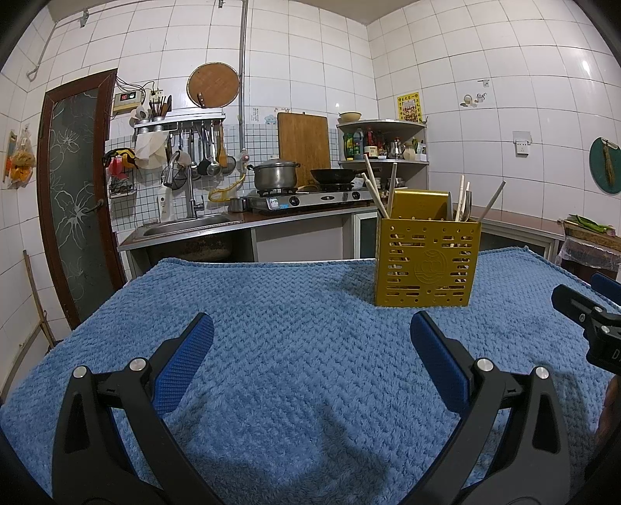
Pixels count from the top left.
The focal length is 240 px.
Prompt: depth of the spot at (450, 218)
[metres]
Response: 0.339 metres

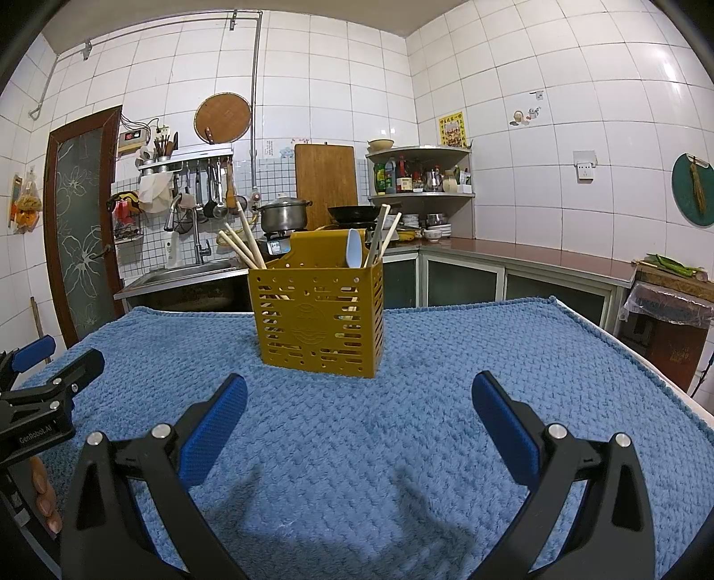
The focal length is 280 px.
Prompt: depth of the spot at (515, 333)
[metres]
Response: 0.386 metres

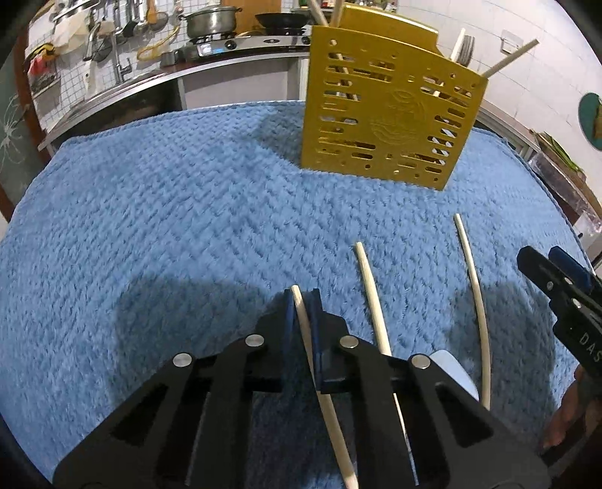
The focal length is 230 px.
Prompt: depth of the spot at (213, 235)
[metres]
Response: 0.153 metres

